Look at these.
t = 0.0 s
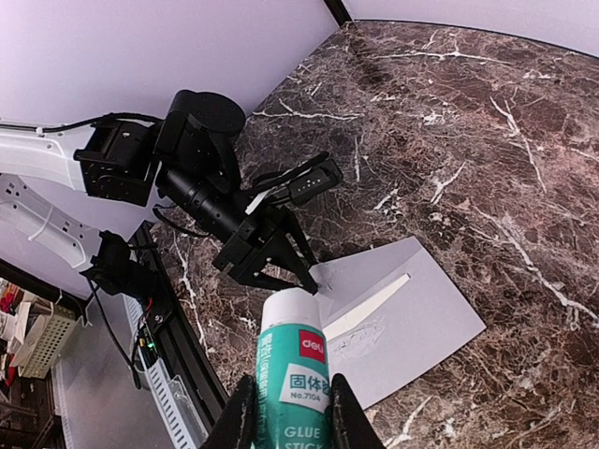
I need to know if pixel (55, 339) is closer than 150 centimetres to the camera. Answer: yes
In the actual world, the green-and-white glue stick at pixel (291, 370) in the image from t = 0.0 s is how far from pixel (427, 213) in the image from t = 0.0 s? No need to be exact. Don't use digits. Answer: thirty-one centimetres
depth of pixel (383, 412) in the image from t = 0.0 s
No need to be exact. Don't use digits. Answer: twenty-six centimetres
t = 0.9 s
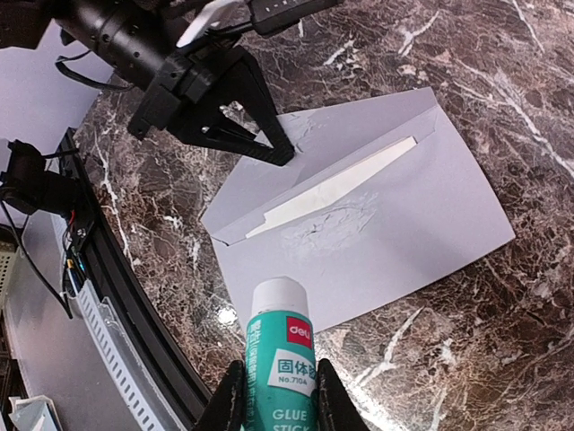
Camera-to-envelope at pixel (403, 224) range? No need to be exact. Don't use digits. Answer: twenty centimetres
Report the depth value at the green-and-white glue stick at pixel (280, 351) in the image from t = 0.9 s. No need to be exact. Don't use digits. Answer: eight centimetres
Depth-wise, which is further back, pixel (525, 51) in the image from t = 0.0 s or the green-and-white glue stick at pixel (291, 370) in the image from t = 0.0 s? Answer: pixel (525, 51) in the image from t = 0.0 s
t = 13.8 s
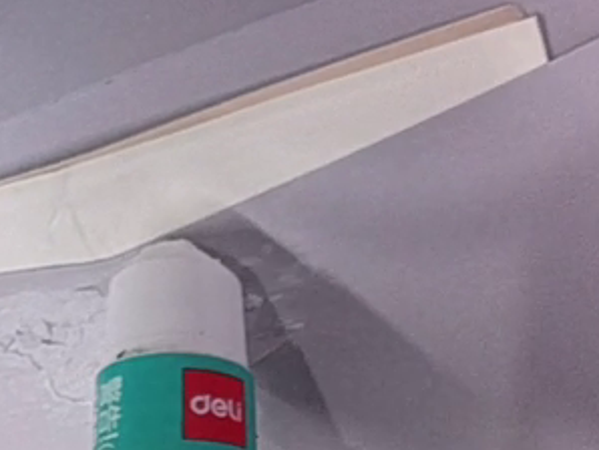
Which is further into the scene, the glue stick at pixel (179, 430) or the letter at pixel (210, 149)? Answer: the letter
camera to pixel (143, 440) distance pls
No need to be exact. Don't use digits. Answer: eight centimetres
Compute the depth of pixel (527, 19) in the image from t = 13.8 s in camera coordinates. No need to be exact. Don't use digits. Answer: nine centimetres
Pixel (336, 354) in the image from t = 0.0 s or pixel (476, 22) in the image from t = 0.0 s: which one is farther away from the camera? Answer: pixel (476, 22) in the image from t = 0.0 s
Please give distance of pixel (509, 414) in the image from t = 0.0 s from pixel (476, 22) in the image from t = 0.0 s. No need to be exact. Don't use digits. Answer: sixty-two centimetres
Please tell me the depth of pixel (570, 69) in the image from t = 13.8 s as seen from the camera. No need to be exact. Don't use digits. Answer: nine centimetres
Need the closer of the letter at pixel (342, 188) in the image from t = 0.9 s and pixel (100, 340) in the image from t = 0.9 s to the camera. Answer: the letter at pixel (342, 188) in the image from t = 0.9 s
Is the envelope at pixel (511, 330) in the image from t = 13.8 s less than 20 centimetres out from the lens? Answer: yes
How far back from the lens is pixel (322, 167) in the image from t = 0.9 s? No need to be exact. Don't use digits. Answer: twenty-four centimetres
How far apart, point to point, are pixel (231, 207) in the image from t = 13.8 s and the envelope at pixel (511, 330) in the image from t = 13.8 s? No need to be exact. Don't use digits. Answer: five centimetres
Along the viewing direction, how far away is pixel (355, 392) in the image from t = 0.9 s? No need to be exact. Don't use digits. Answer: nineteen centimetres
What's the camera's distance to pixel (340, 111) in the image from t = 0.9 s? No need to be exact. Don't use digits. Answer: twenty-four centimetres
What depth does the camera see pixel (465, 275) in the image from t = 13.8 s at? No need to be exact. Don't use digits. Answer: eleven centimetres
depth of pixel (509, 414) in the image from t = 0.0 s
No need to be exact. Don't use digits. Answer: twenty centimetres
